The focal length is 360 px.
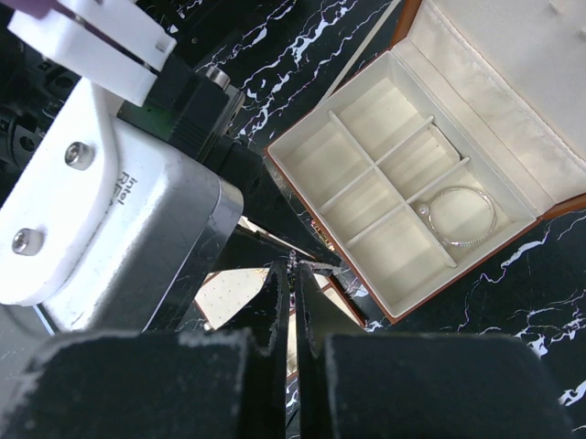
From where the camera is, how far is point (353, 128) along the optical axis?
42.8 centimetres

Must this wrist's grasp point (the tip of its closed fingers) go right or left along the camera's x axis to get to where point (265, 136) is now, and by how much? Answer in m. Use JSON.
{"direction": "left", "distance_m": 0.038}

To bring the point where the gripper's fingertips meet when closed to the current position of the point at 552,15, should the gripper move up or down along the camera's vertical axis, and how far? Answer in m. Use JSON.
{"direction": "up", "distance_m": 0.159}

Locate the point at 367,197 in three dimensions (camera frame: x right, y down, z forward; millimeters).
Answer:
(83, -31, 421)

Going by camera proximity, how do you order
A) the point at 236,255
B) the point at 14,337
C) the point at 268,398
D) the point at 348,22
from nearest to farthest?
the point at 268,398, the point at 236,255, the point at 348,22, the point at 14,337

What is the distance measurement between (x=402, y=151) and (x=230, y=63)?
253 mm

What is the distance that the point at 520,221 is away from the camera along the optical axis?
1.181 feet

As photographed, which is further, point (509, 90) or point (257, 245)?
point (509, 90)

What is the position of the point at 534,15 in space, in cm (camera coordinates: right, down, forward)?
(16.6, -14.5, 24.7)

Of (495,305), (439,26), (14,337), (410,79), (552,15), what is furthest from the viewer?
(14,337)

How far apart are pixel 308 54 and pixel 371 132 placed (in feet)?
0.432

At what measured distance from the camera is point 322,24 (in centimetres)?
44.9

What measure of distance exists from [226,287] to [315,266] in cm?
25.0

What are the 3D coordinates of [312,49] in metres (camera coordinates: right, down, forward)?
(0.020, -0.219, 0.450)

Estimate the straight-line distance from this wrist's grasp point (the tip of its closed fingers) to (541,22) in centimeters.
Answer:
25.3

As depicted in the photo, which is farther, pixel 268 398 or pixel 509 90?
pixel 509 90

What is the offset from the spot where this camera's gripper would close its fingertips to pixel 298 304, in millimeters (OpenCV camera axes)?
(2, 3, -50)

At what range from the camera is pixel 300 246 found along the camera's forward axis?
0.632 ft

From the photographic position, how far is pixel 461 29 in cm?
30.6

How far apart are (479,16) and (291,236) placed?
0.249 metres

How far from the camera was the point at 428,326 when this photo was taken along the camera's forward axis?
1.328 feet

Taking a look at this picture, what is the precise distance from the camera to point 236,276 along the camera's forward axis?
43.3 cm

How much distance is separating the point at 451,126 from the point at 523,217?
0.376ft

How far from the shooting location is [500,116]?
1.062 ft

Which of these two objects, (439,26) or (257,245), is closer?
(257,245)

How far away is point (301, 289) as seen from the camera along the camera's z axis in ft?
0.360

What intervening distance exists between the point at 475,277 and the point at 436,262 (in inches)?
1.82
